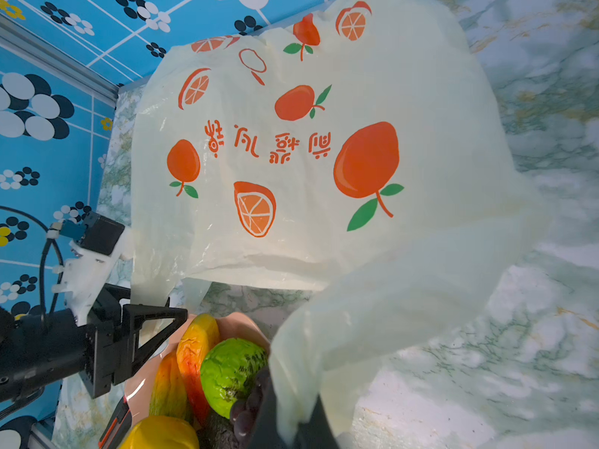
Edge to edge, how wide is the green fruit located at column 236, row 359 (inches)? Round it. 2 in
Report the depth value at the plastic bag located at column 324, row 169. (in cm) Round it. 17 cm
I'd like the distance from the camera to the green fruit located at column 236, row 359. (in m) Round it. 0.25 m
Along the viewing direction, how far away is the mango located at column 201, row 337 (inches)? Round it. 11 in
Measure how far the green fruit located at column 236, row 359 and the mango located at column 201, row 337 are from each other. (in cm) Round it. 6 cm
